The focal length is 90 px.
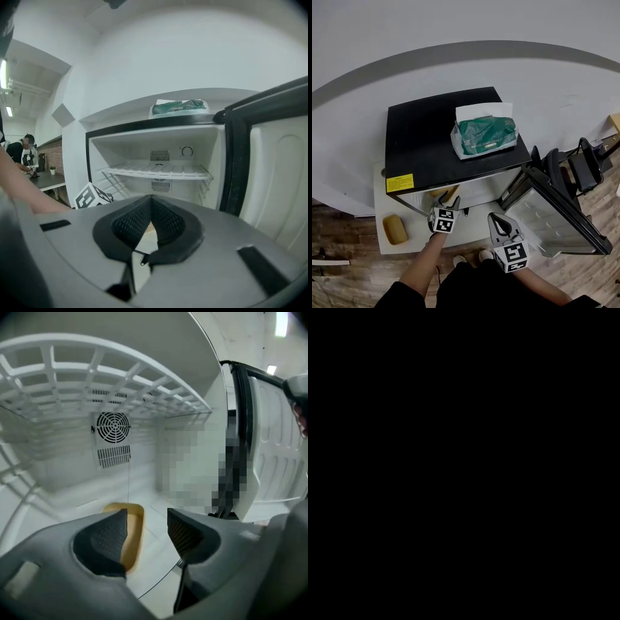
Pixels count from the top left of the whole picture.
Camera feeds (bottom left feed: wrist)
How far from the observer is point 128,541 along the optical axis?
149 millimetres

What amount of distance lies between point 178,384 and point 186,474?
25.1 cm

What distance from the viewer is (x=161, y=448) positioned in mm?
330

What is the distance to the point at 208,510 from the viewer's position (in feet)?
0.839

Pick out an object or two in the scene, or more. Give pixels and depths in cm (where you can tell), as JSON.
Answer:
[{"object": "round fan grille", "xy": [110, 424], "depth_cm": 18.9}, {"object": "shallow mustard-yellow plastic container", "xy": [136, 540], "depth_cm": 15.2}, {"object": "white wire shelf", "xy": [97, 378]}]

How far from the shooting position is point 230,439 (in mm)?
179

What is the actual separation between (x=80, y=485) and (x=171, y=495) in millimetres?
302

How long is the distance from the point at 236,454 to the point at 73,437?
1.216ft

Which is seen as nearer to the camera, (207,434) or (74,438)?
(74,438)

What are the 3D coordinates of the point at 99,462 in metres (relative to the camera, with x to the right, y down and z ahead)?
(-0.132, -0.009, 0.198)

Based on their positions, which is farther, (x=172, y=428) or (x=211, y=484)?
(x=172, y=428)

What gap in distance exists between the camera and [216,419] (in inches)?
7.36

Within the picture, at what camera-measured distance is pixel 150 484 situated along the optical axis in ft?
1.129

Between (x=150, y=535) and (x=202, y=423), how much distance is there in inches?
12.89

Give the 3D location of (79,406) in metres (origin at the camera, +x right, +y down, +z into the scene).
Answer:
(-0.126, -0.101, 0.110)

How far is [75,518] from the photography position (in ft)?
0.557

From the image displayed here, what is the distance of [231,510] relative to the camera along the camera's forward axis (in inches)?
8.38

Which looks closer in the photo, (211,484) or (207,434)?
(207,434)
